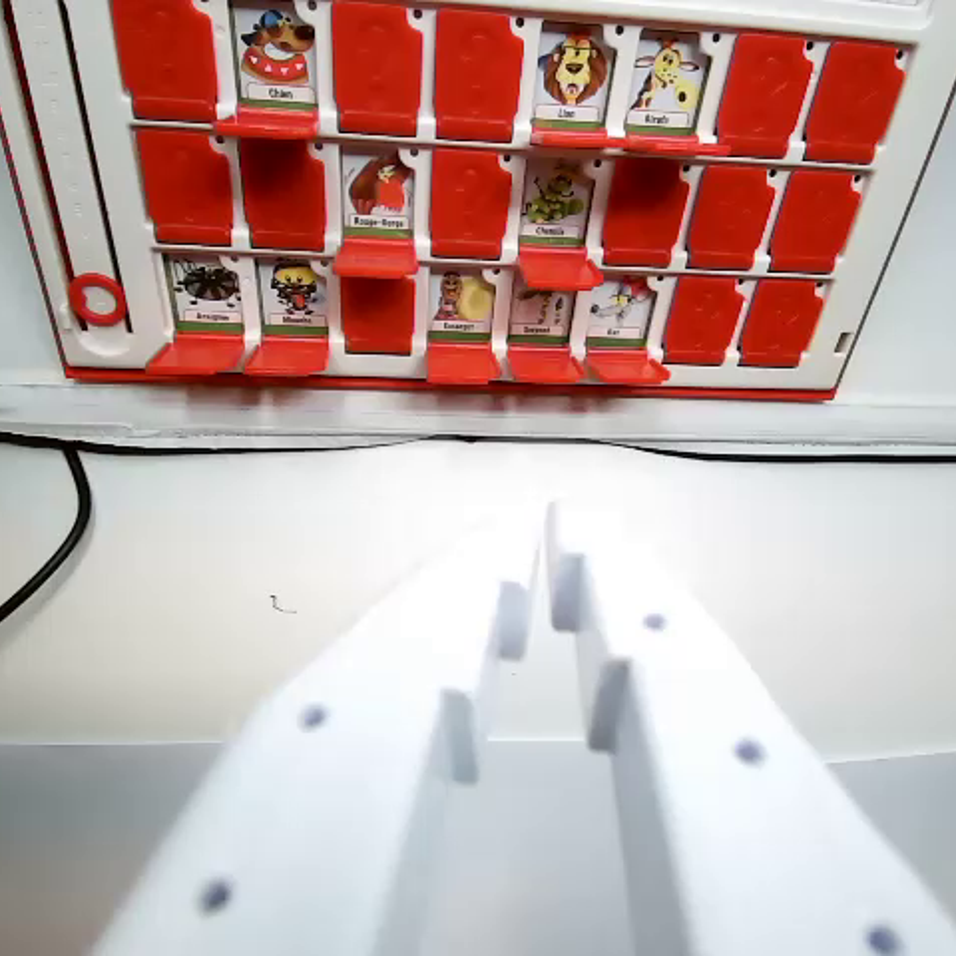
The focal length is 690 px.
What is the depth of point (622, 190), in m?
0.242
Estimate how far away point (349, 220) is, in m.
0.247
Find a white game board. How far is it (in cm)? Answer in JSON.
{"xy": [865, 285], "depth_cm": 26.6}
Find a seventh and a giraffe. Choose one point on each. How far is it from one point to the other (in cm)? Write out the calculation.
Seventh: at (763, 90), depth ≈ 22.7 cm
Giraffe: at (666, 80), depth ≈ 22.9 cm
Difference in the image plane ≈ 3.1 cm
Depth difference = 22.9 - 22.7 = 0.2 cm
Total distance = √(difference in the image plane² + depth difference²) = √(3.1² + 0.2²) = 3.1 cm
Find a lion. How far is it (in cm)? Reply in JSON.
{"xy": [572, 70], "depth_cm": 22.6}
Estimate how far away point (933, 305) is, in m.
0.293
